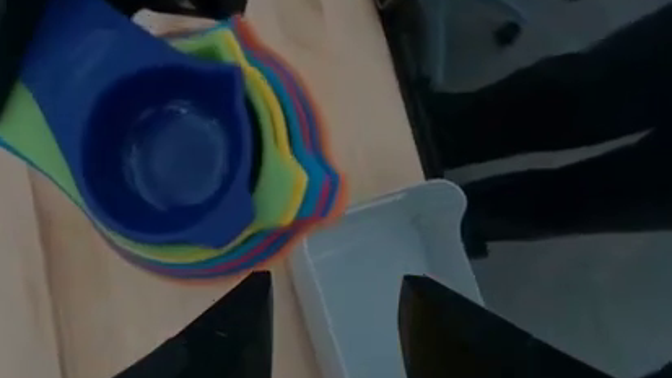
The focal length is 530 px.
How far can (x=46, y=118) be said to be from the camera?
0.151m

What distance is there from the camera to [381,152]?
0.500m

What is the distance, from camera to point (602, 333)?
1.557 meters

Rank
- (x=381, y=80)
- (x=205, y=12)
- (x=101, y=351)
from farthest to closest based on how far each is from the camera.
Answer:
1. (x=381, y=80)
2. (x=101, y=351)
3. (x=205, y=12)

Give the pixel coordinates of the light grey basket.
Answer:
(391, 316)

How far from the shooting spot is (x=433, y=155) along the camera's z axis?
518 millimetres

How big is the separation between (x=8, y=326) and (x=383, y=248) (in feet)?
0.991

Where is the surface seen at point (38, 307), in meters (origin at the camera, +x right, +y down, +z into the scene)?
(-0.221, 0.088, 0.371)

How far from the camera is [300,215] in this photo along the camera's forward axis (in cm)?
15.3

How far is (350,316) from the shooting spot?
440 mm

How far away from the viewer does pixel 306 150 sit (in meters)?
0.158

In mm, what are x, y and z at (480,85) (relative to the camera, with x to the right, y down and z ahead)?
(423, -303, 1599)

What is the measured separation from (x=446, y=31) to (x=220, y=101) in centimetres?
155.1

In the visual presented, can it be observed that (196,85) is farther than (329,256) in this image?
No

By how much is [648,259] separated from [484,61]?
0.799 m

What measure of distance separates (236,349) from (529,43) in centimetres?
181.6

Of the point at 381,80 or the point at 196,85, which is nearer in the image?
the point at 196,85

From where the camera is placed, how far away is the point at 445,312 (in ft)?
0.280
